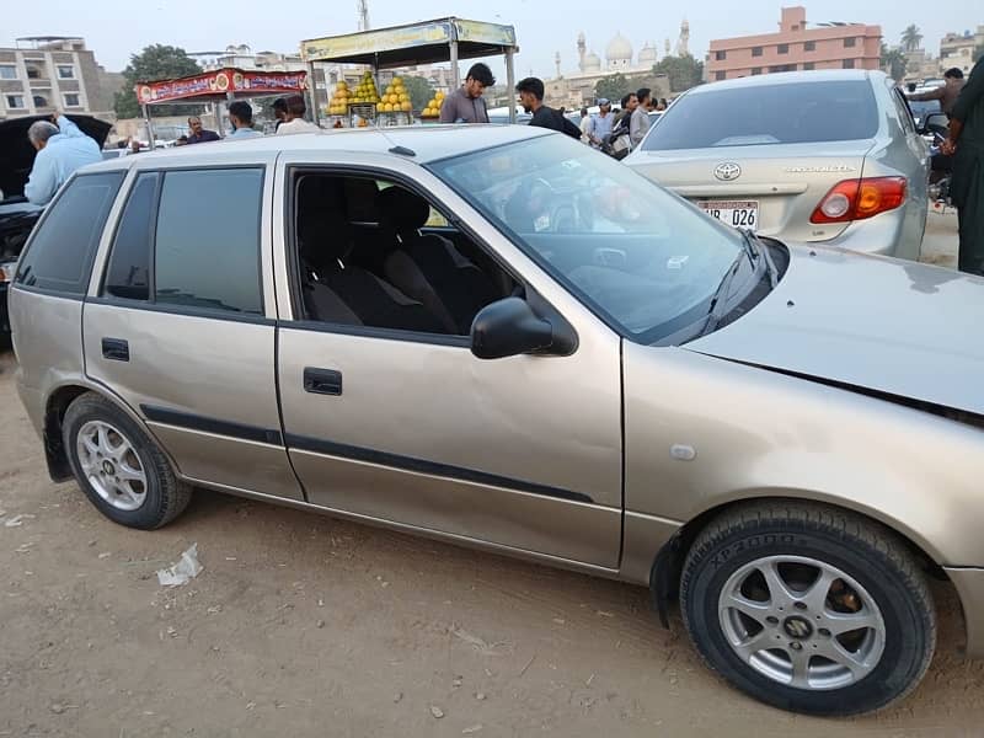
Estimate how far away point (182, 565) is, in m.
3.318
